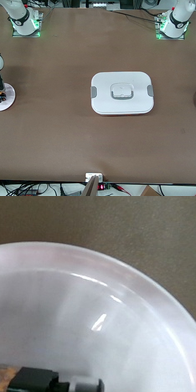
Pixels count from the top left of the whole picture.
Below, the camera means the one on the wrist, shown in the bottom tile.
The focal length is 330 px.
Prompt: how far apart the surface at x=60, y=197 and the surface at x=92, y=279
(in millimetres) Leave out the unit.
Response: 44

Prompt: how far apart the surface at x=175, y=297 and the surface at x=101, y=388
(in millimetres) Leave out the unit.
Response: 62

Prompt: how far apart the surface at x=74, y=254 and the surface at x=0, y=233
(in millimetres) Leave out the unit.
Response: 40

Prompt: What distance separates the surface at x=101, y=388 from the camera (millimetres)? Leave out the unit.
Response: 146

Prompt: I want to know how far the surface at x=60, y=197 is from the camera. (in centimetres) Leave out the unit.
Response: 16.1

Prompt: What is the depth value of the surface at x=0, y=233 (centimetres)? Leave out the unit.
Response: 15.9

